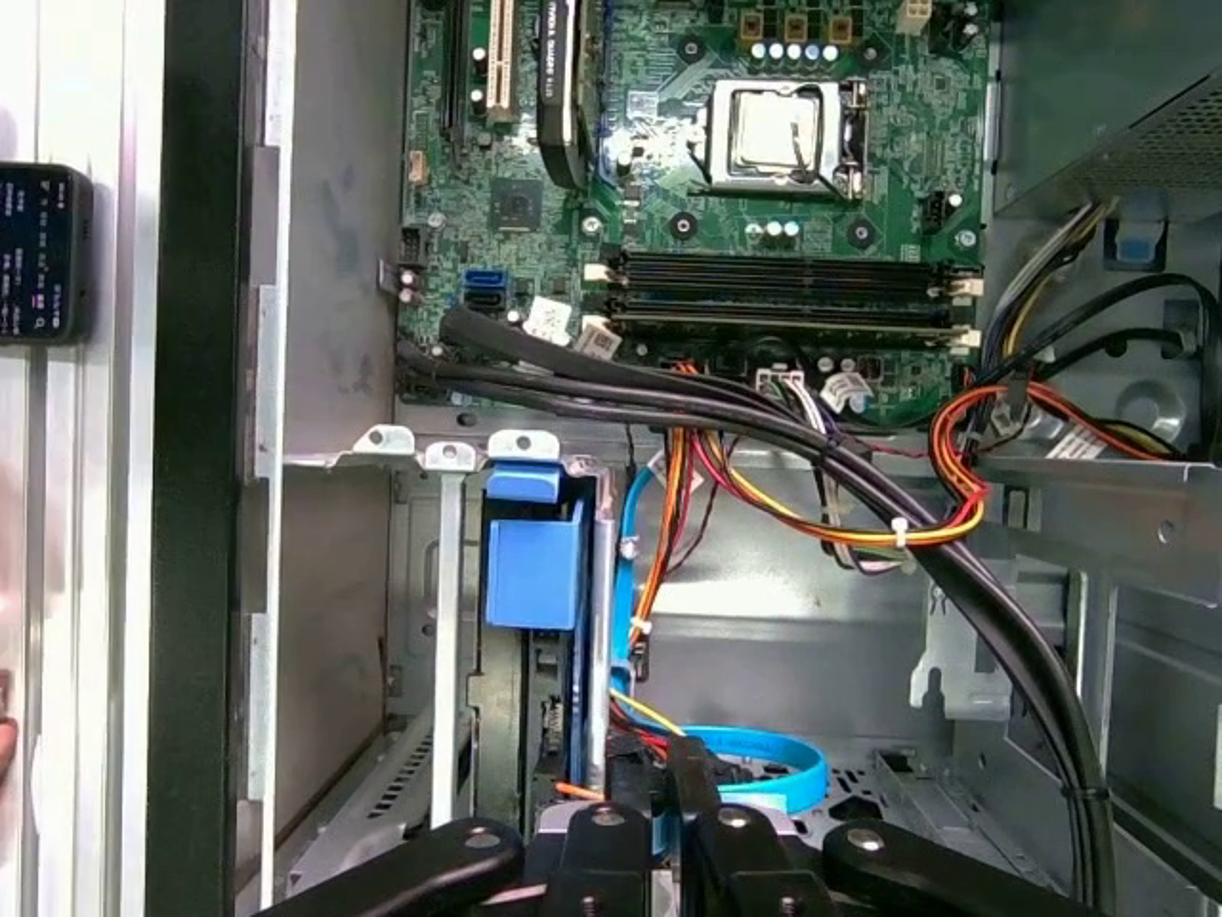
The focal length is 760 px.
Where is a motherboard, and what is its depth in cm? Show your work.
Position in the image: (732, 186)
Edge pixels: (403, 198), (980, 214)
Apparent size = √((980 − 403)² + (214 − 198)²) = 577 px
Actual size ≈ 24.3 cm
Depth = focal length × actual size / apparent size = 760 × 24.3 / 577 = 32.0 cm
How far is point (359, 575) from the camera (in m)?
0.300
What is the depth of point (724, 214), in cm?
31.7
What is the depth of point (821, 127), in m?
0.309
